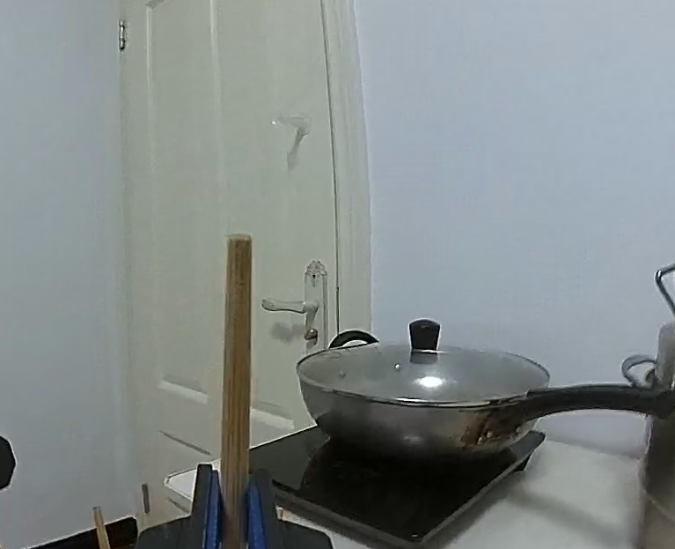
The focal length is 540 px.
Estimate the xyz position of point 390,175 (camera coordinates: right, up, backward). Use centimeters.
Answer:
(9.9, 18.0, -98.5)

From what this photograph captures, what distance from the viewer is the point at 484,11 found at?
32.67 inches

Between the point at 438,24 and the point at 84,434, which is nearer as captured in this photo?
the point at 438,24

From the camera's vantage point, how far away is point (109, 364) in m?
1.640

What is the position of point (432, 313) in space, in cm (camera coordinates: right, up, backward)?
(16.7, -6.4, -94.3)

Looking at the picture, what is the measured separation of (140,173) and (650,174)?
133.7cm

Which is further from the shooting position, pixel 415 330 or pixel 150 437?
pixel 150 437

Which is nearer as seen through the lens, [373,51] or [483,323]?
[483,323]

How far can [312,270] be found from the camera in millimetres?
1105

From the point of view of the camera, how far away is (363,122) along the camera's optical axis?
101.2cm

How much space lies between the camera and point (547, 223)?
0.800 meters

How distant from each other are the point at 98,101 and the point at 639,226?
1574 mm

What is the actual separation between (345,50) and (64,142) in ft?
3.272

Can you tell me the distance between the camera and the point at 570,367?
2.568 ft

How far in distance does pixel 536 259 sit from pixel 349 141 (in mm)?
419

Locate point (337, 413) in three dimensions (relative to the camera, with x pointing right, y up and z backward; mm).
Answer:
(2, -153, -590)

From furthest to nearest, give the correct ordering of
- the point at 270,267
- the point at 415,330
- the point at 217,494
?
1. the point at 270,267
2. the point at 415,330
3. the point at 217,494

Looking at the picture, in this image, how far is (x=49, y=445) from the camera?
4.849 feet

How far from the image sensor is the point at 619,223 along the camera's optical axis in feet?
2.383

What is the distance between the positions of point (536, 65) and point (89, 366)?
4.933ft

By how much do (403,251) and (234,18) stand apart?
0.730 m

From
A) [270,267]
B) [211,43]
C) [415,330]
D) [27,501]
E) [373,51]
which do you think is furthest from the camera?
[27,501]

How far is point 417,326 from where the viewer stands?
0.670 m
